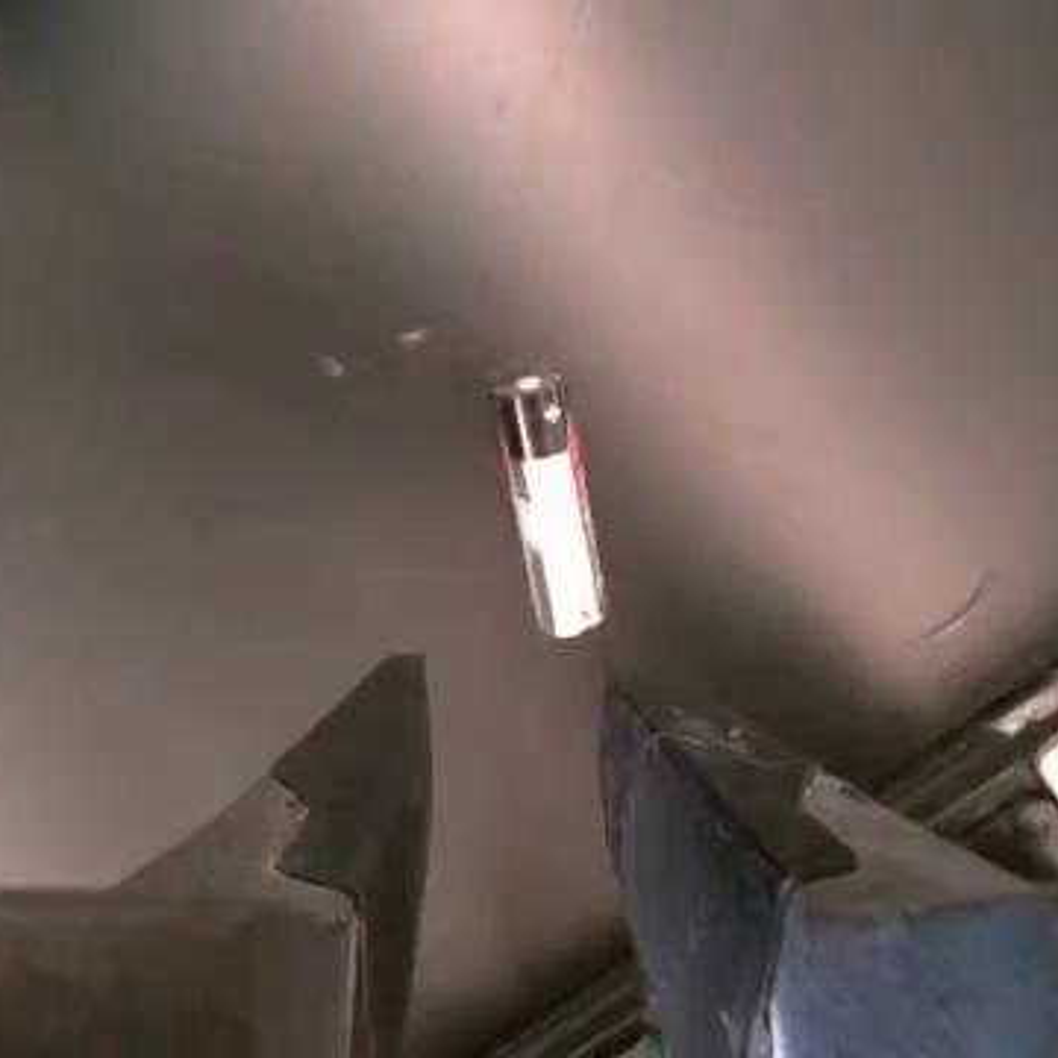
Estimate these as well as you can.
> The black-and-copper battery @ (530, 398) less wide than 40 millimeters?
yes
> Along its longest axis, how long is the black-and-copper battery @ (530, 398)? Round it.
~2 inches
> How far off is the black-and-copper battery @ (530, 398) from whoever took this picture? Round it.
~7 inches
